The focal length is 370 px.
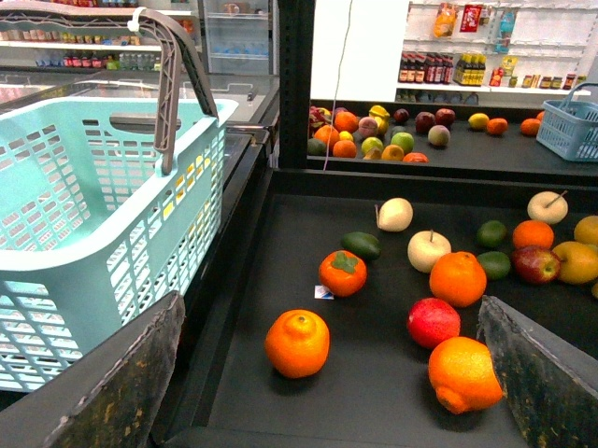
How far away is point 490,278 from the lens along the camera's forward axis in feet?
2.42

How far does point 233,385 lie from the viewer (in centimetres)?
52.7

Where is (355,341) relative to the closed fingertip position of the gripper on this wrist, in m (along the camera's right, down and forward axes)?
(0.083, 0.162, 0.500)

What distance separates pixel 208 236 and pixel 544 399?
0.47m

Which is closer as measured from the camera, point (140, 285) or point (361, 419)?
point (140, 285)

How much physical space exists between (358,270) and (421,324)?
0.487 ft

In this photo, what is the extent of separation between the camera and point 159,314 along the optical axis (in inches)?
3.37

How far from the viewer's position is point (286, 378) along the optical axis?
54.0cm

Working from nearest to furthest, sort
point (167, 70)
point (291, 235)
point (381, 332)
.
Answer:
point (167, 70), point (381, 332), point (291, 235)

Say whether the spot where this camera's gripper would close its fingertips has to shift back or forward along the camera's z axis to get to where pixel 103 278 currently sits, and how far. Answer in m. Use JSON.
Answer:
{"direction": "forward", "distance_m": 0.142}

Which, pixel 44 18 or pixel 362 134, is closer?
pixel 44 18

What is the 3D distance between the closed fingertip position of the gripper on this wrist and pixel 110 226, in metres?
0.18

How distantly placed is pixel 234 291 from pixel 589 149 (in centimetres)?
141.3

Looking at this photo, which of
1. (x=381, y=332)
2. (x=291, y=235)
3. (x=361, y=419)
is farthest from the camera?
(x=291, y=235)

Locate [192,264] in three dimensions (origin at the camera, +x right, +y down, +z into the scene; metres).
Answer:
(-0.128, 0.045, 0.450)

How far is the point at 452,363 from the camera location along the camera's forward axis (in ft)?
1.60

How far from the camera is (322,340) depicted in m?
0.52

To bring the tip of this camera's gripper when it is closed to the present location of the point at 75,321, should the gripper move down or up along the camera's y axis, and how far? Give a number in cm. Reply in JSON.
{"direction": "down", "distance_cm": 4.2}

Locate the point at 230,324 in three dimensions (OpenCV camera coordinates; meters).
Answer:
(-0.106, 0.150, 0.577)

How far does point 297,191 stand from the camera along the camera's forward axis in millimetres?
1014

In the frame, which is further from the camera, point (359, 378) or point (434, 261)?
point (434, 261)

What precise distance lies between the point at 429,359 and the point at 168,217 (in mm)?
409

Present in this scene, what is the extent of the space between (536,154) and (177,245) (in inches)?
58.09

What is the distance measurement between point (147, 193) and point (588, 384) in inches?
10.57

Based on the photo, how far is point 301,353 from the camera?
500mm

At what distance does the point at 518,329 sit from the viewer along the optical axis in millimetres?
86

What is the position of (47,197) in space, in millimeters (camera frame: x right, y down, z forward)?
(-337, -41, 495)
